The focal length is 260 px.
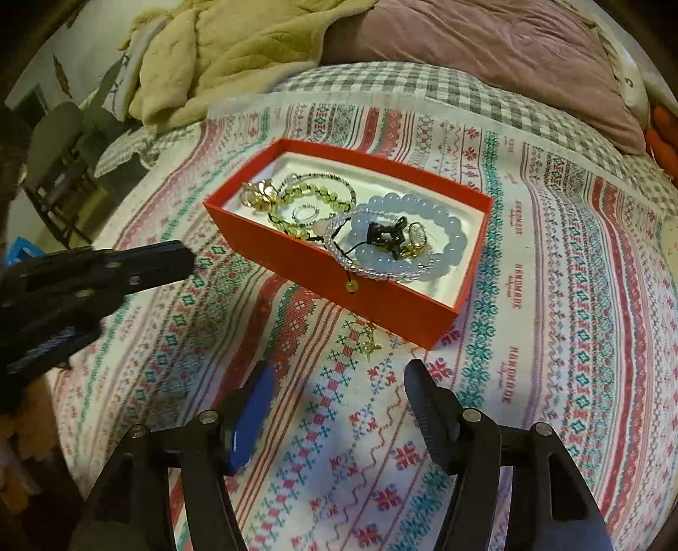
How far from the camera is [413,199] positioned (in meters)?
0.16

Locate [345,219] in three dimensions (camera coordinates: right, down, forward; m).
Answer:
(0.003, -0.048, 0.154)

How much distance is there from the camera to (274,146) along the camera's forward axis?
0.619 ft

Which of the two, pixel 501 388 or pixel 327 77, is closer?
pixel 501 388

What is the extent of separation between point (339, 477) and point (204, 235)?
0.22 m

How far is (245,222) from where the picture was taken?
0.477 ft

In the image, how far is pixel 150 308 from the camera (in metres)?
0.19

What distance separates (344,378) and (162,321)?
157 mm

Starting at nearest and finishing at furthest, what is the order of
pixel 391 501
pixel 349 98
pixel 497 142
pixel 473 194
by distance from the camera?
1. pixel 391 501
2. pixel 473 194
3. pixel 497 142
4. pixel 349 98

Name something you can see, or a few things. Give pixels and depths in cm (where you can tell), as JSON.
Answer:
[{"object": "clear bead bracelet", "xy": [381, 271]}, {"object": "green bead bracelet", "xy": [305, 196]}, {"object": "small gold charm", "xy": [370, 344], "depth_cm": 15.6}, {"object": "gold ring", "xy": [418, 237]}, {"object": "pale blue bead bracelet", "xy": [448, 224]}]

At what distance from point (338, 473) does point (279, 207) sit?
0.576ft

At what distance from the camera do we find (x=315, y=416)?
141mm

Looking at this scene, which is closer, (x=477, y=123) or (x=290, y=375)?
(x=290, y=375)

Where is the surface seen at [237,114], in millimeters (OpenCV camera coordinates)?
(-164, -293, 317)

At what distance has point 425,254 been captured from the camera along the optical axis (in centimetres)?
14.2

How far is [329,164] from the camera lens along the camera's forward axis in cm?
18.4

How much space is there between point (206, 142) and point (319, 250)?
1.299 feet

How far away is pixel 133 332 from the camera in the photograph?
183mm
